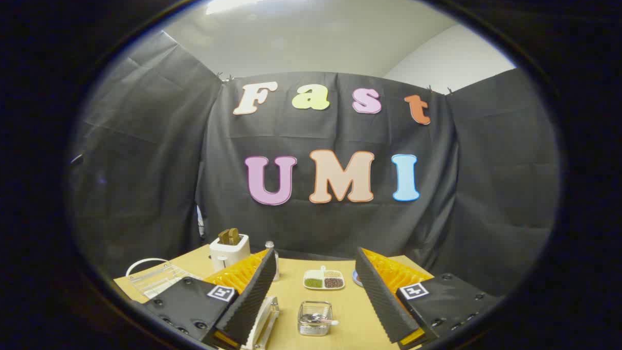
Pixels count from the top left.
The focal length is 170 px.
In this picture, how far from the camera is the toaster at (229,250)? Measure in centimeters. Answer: About 47.0 centimeters.
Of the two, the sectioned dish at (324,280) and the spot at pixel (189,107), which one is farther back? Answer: The spot at pixel (189,107).
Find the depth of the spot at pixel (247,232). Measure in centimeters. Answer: Looks like 88.5 centimeters.
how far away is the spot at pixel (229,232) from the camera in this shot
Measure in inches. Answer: Maybe 22.6 inches.
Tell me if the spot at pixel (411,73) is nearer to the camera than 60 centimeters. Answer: No.
